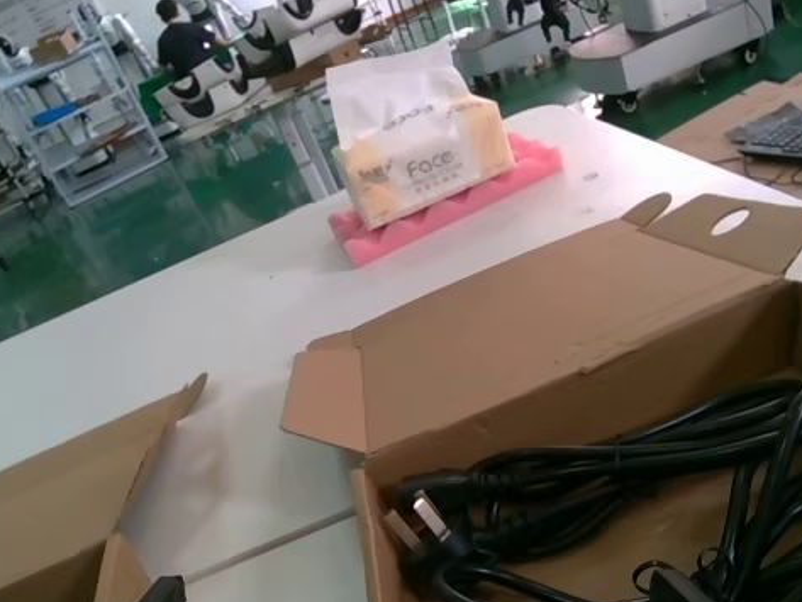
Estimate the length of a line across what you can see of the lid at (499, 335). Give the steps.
Physical size: about 31.6 cm
Edges: (283, 428), (800, 207)
Apparent size = sqrt((800 - 283)^2 + (428 - 207)^2) = 562 px
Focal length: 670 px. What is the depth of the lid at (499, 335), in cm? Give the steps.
Depth = focal length * physical size / apparent size = 670 * 31.6 / 562 = 37.7 cm
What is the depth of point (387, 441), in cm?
34.2
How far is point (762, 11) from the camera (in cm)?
204.6
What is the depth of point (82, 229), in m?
4.701
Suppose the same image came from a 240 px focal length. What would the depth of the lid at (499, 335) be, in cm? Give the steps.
Depth = focal length * physical size / apparent size = 240 * 31.6 / 562 = 13.5 cm
